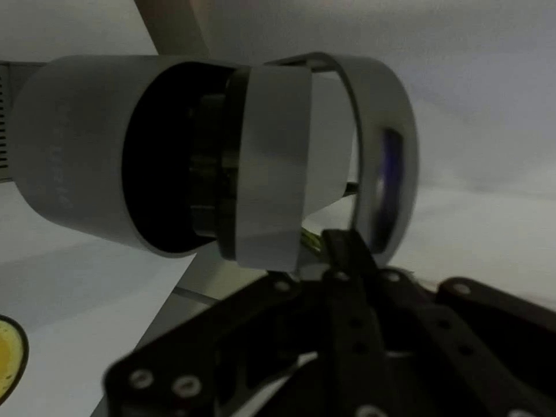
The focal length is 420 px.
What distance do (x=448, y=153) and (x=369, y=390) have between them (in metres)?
0.76

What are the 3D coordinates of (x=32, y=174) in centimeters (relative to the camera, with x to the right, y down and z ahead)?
(-13.7, -1.9, 23.3)

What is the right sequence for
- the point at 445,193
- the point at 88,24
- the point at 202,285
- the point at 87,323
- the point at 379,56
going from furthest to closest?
the point at 202,285, the point at 445,193, the point at 379,56, the point at 87,323, the point at 88,24

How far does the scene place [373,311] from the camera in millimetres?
103

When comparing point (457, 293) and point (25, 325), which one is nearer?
point (457, 293)

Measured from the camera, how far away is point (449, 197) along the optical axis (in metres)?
0.84

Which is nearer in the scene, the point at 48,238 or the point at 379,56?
the point at 48,238

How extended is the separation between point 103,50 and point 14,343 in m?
0.33

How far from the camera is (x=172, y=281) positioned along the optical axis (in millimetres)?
677

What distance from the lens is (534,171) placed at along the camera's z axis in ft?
2.36

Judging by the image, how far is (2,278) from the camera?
43.0 cm

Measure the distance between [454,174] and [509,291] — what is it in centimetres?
36.3

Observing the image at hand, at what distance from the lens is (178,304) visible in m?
1.18

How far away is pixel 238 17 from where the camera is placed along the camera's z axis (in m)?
0.72

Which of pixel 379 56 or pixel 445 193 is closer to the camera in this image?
pixel 379 56

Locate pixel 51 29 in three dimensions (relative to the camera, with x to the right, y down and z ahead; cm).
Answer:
(-23.0, -18.2, 42.8)

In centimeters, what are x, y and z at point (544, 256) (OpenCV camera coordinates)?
(52.4, 9.4, 84.9)

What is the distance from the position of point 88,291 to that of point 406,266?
30.54 inches

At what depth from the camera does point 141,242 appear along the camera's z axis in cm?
21.1

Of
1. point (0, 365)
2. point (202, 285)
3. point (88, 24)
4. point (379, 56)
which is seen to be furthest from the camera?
point (202, 285)

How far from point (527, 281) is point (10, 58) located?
3.251 feet

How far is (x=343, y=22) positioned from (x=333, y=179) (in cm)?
38.5

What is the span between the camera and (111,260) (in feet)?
1.83
